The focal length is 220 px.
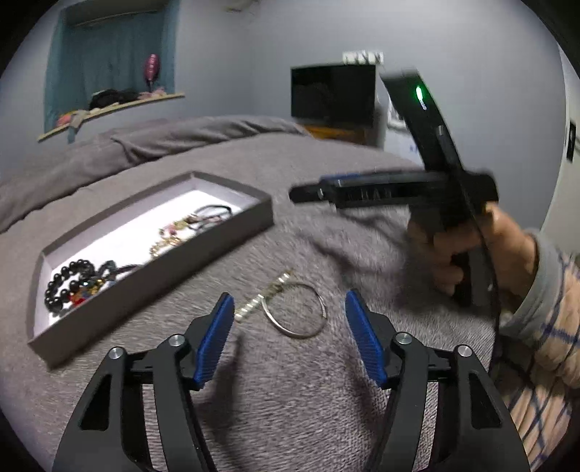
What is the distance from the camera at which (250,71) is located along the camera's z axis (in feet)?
6.78

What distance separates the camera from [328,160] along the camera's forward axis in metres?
0.49

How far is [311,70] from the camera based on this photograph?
1293mm

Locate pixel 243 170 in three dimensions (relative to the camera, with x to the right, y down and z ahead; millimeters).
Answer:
(-97, -141, 435)

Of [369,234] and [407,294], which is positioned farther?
[369,234]

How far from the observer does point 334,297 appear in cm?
16.6

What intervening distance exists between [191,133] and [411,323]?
0.82m

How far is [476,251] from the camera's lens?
0.14 metres

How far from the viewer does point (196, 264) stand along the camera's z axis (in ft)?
0.60

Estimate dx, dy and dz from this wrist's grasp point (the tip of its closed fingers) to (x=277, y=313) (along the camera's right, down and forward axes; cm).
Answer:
(-0.9, 1.6, 1.8)

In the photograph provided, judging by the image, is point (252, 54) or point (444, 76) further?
point (252, 54)

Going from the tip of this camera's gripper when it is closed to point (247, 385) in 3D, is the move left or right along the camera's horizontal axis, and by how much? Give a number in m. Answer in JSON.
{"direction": "left", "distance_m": 0.025}

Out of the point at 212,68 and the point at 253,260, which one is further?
the point at 212,68

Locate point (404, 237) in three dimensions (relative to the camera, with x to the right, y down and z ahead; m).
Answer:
(0.138, -0.002, 0.246)

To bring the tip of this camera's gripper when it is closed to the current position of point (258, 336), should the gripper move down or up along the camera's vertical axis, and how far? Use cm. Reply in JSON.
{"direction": "down", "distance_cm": 2.7}

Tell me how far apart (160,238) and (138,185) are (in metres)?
0.29

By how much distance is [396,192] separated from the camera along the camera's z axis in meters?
0.13

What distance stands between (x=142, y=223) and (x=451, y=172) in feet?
1.15

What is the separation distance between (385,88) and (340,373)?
5.124 feet

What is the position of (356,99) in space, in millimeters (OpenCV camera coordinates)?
(425, -905, 1197)

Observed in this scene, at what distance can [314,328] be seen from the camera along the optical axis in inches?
5.58

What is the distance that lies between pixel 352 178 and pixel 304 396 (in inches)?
5.61

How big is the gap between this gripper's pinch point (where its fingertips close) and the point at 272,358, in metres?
0.04

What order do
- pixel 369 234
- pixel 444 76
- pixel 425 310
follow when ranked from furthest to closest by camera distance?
1. pixel 444 76
2. pixel 369 234
3. pixel 425 310

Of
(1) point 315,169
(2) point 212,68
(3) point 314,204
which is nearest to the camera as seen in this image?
(3) point 314,204

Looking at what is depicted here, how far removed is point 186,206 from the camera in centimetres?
29.8

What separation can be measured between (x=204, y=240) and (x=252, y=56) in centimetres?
267.4
